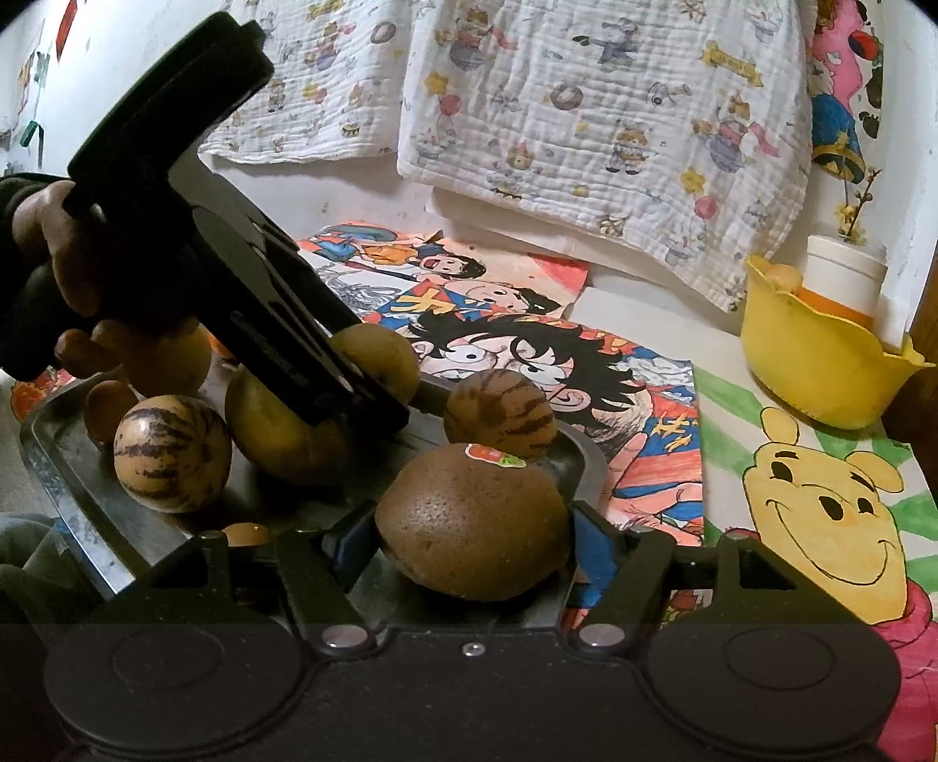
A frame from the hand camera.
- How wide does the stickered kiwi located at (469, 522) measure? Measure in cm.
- It measures about 5.6 cm.
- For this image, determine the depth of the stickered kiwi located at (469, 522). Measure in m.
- The depth is 0.109 m.
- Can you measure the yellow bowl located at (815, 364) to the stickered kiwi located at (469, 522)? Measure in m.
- Best guess: 0.316 m.
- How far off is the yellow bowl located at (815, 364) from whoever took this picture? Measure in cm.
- 26.6 cm, roughly.
